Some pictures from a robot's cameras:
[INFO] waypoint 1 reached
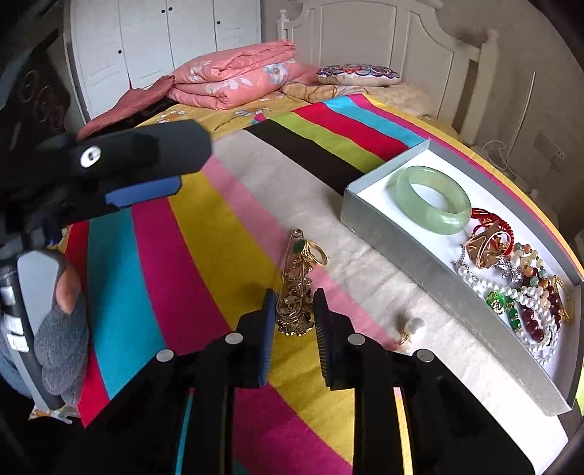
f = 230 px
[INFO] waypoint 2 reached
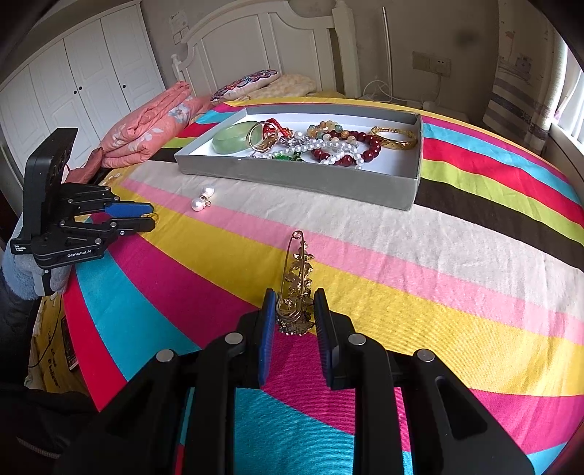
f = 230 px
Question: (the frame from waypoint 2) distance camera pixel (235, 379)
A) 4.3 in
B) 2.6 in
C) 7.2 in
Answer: B) 2.6 in

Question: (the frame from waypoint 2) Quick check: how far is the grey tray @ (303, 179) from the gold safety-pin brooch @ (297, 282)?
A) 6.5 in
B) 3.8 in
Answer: B) 3.8 in

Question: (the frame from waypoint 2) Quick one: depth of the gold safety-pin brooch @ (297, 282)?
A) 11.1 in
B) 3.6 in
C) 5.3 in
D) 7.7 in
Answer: C) 5.3 in

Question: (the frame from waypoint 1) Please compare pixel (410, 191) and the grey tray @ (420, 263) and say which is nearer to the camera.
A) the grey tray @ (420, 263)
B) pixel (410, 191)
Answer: A) the grey tray @ (420, 263)

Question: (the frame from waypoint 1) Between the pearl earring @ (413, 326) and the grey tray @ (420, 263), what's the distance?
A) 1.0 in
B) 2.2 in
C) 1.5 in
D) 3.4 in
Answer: C) 1.5 in

